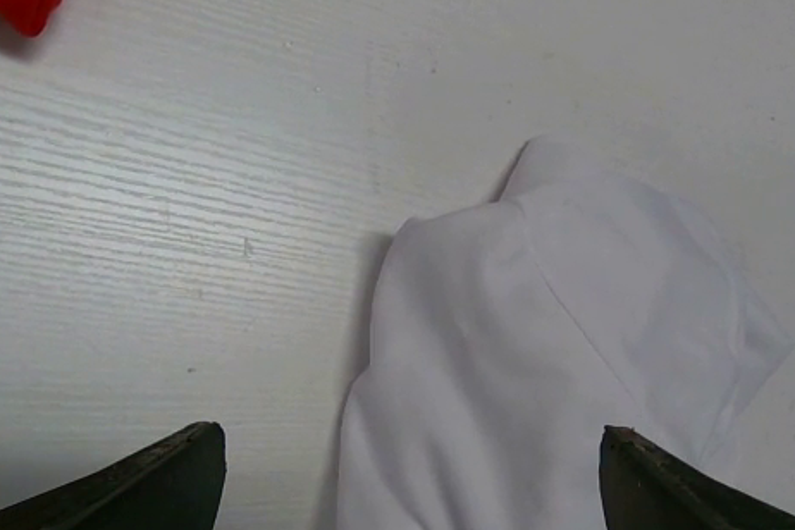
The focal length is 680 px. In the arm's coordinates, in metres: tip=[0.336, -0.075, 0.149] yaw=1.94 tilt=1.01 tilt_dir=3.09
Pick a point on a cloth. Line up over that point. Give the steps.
Cloth: pixel (561, 310)
Going straight down, the gripper lands at: (231, 407)
Error right in the picture ≈ 0.109 m
Error up in the picture ≈ 0.038 m
Picture right, in the arm's axes = (cos(yaw), sin(yaw)) = (cos(1.94), sin(1.94)) = (-0.361, 0.933)
Picture up, in the arm's axes = (-sin(yaw), cos(yaw)) = (-0.933, -0.361)
Move = error right · picture right + error up · picture up = 0.109 · (-0.361, 0.933) + 0.038 · (-0.933, -0.361) = (-0.075, 0.088) m
Goal = tip + move = (0.336, -0.075) + (-0.075, 0.088) = (0.261, 0.013) m
Distance to move = √((-0.075)² + 0.088²) = 0.116 m
Lined up already (within 0.02 m)? 0.116 ≥ 0.02, so no
